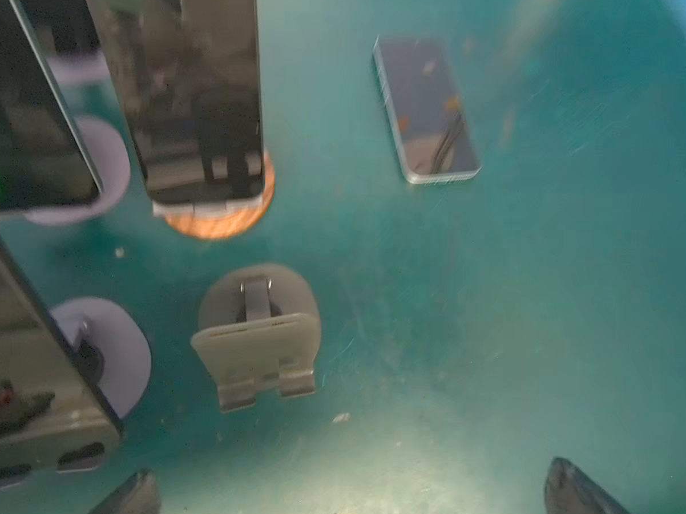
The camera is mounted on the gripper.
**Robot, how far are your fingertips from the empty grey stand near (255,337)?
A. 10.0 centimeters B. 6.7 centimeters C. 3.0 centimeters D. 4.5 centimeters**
A

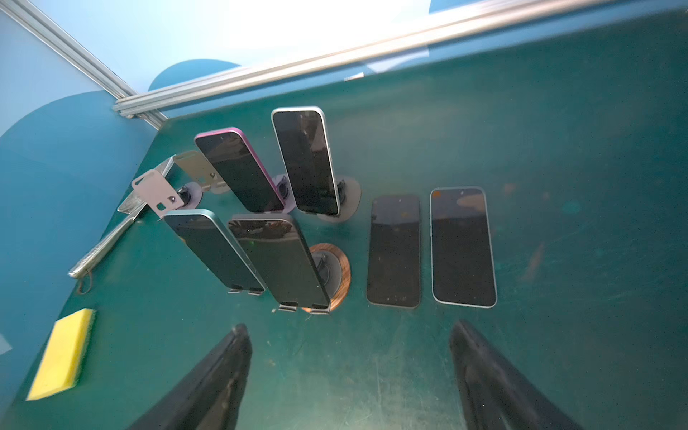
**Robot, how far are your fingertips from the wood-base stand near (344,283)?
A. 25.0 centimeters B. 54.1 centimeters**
A

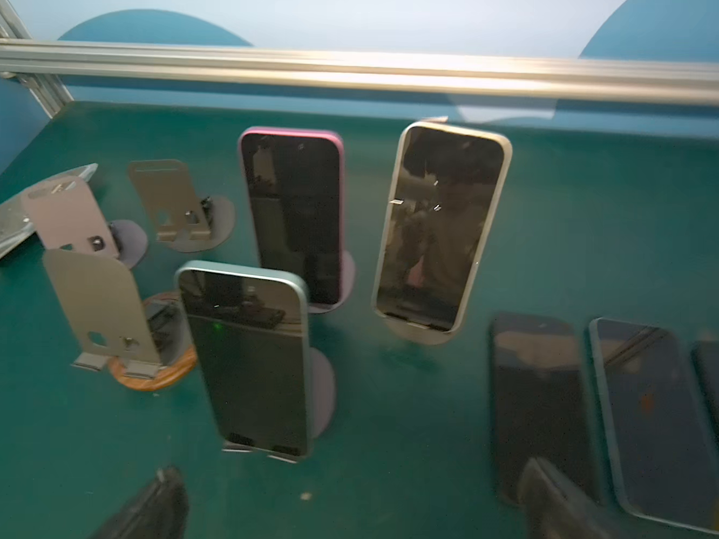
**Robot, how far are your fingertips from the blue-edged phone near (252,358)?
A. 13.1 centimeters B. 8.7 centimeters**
A

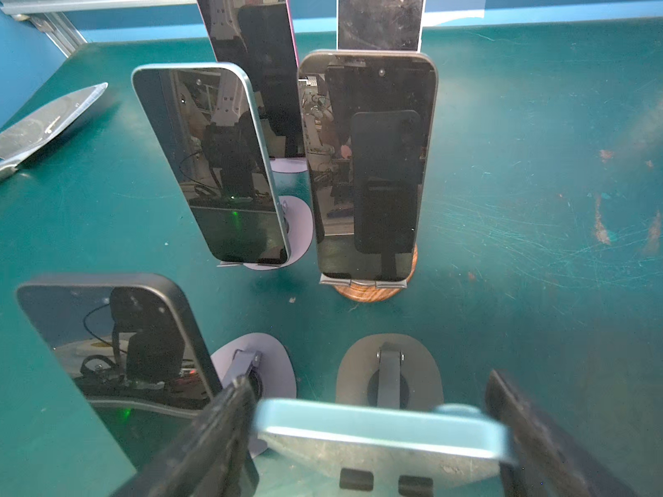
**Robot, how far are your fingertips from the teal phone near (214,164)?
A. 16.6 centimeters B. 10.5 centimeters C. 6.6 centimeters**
A

